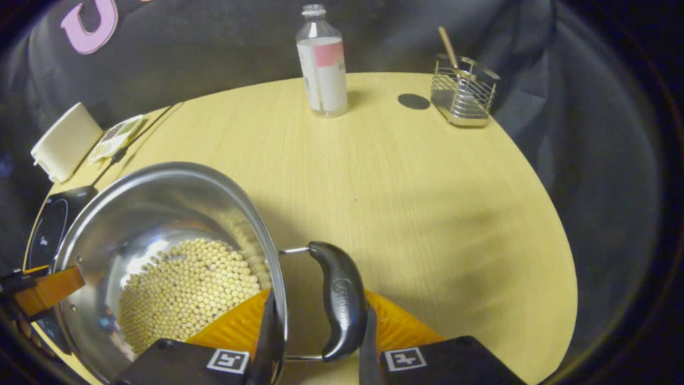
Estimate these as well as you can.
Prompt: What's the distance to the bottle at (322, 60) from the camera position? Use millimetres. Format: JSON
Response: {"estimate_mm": 252}

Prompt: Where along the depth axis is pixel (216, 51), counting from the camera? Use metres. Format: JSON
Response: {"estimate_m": 0.34}

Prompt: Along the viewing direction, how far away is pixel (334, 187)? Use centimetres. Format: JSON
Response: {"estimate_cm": 25}

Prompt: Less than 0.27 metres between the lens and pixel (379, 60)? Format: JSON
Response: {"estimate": false}

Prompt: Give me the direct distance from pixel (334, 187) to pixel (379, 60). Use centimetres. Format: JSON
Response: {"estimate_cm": 36}

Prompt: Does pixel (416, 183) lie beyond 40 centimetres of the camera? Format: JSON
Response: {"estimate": false}

